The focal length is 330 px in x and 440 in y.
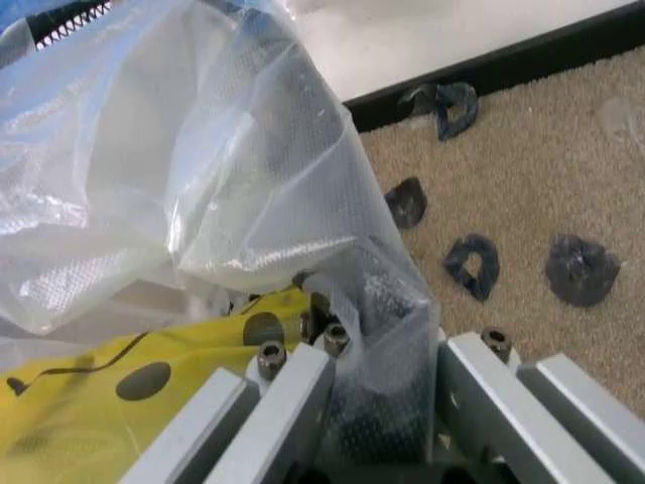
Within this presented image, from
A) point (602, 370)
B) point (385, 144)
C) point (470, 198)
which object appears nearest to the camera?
point (602, 370)

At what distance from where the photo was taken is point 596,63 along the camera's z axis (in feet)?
1.409

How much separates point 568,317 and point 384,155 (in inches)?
10.81

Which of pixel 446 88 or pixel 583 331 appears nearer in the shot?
pixel 583 331

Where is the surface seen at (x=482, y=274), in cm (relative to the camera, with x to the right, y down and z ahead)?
(19.0, 2.7, 38.0)

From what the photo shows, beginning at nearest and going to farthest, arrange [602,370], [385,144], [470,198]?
[602,370], [470,198], [385,144]

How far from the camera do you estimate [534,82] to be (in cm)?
45.0

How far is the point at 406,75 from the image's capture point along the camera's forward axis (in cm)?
48.5

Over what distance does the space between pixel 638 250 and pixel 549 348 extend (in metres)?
0.121

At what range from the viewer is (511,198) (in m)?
0.405

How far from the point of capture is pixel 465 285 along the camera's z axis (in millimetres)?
383

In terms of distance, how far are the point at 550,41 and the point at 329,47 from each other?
0.299 meters

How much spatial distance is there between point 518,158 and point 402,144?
153 mm

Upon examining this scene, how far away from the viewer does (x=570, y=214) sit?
0.372 m

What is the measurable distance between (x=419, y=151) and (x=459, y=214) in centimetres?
9.6

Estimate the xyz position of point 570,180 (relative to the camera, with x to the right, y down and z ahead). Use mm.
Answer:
(300, -56, 386)

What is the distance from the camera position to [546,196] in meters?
0.390

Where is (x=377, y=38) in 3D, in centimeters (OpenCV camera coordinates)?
(7.9, -20.9, 44.5)

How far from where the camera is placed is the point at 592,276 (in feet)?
1.118

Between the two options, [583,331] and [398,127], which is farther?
[398,127]

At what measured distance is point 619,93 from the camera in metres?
0.404

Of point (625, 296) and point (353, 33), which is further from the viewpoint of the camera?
point (353, 33)

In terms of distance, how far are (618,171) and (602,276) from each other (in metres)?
0.105
